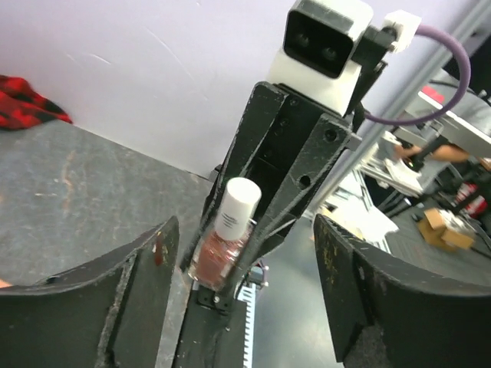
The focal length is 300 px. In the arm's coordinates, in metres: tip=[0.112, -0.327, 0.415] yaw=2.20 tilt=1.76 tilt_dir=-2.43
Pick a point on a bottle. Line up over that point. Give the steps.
Bottle: at (226, 238)
Where the gripper would land: (246, 222)
Gap right in the image ≈ -0.008 m
Gap up in the image ≈ -0.006 m
Image right, in the arm's axes = (cos(yaw), sin(yaw)) = (cos(2.20), sin(2.20)) = (-0.589, 0.808)
Image up, in the arm's axes = (-sin(yaw), cos(yaw)) = (-0.808, -0.589)
Move = gap right × image right + gap up × image up = -0.008 × (-0.589, 0.808) + (-0.006) × (-0.808, -0.589) = (0.010, -0.003) m
Goal = tip + move = (0.112, -0.327) + (0.010, -0.003) = (0.122, -0.330) m
Distance to move = √(0.010² + (-0.003)²) = 0.010 m
Lined up already (within 0.02 m)? 0.010 < 0.02, so yes
